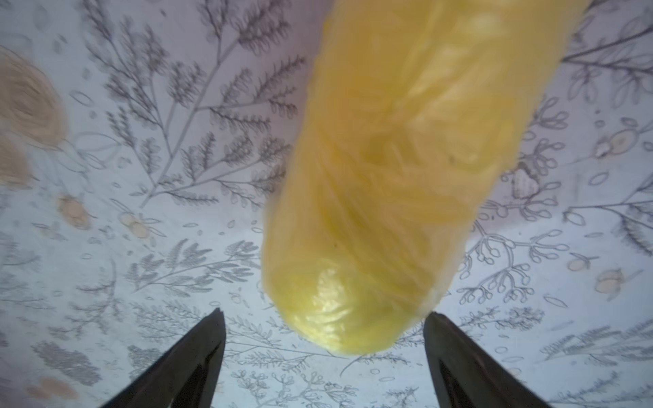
Which is closer to where the photo was taken from, the point at (90,288) or the point at (183,167)?
point at (183,167)
How far from the point at (517,388) is the point at (73,265), in centimeters? Roughly is fine. Digits only.
24
Let me know the depth of the point at (490,341). [centimeters] Roughly is fine. Digits only.
14
What distance separates the point at (304,42) from the point at (90,288), in centimeters? Roughly is fine. Digits only.
21
Does the point at (304,42) lie beyond 5 cm of the camera?
Yes.
How far does the camera sit from the point at (180,180), in centimeters? Roughly is fine. Digits only.
12
Please report the distance between the lens and the point at (73,265). [centimeters] Roughly is fine. Digits only.
15
Please tell me the depth of the point at (517,388) as seen from the camera. [centimeters] Roughly is fine. Digits only.
6
